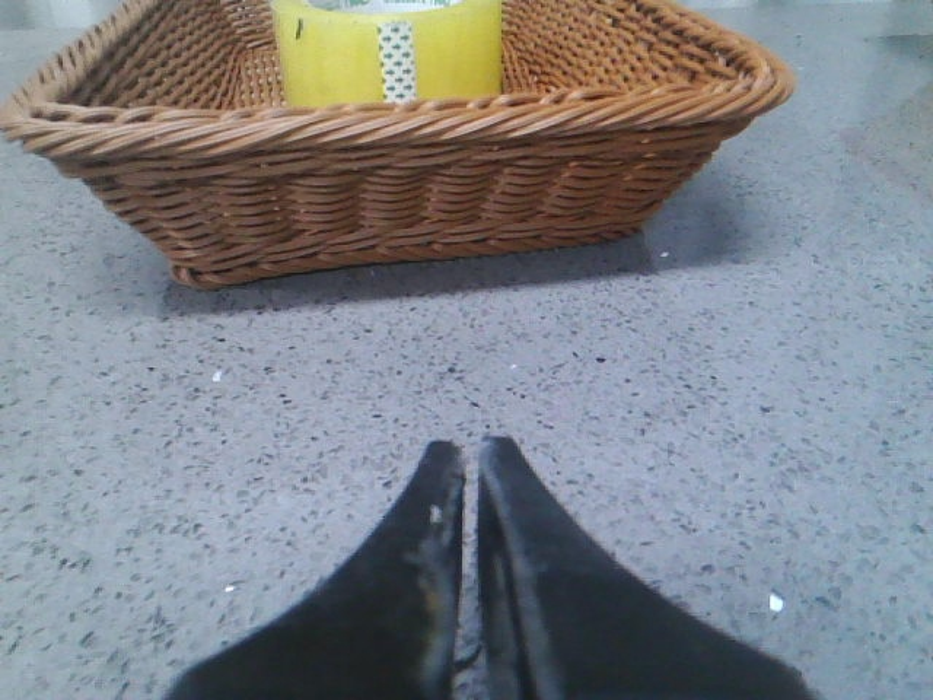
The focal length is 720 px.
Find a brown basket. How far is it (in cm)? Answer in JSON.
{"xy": [436, 175], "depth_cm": 21.5}
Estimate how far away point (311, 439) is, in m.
0.190
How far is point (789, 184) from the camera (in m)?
0.317
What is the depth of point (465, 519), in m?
0.104
